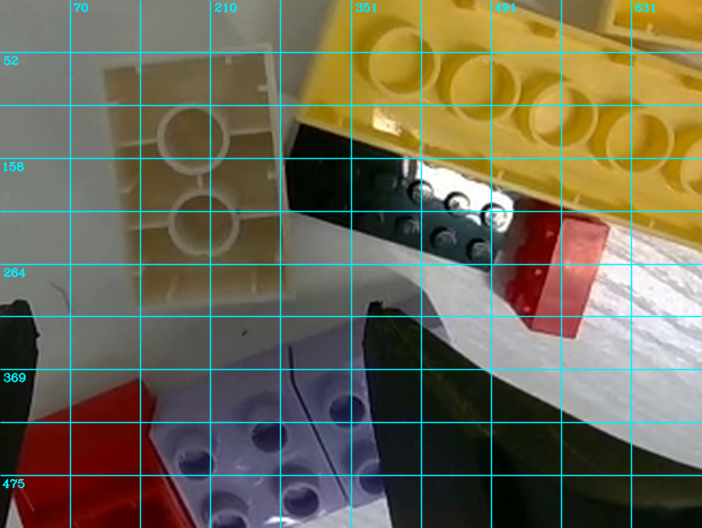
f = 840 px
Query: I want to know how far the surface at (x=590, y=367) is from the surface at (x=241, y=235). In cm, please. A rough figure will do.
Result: approx 8 cm
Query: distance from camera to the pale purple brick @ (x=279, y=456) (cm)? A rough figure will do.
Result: 17 cm.
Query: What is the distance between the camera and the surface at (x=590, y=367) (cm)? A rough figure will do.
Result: 19 cm from the camera.
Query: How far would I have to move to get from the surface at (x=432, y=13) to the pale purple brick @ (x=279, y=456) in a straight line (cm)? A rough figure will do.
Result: Around 9 cm, point to point.
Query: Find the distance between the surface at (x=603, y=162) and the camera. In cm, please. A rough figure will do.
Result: It's roughly 17 cm from the lens.
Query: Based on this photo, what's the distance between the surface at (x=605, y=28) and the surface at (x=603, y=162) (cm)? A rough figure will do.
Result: roughly 3 cm
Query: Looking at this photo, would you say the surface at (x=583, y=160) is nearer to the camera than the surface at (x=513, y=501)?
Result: No.
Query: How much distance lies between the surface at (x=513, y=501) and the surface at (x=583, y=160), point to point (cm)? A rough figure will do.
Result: That's roughly 10 cm.
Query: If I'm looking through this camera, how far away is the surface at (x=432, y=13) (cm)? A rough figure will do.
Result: That's 15 cm.
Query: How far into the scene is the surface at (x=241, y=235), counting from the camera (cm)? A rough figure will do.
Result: 16 cm from the camera.
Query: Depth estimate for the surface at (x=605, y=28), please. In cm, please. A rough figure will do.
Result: 15 cm or so.
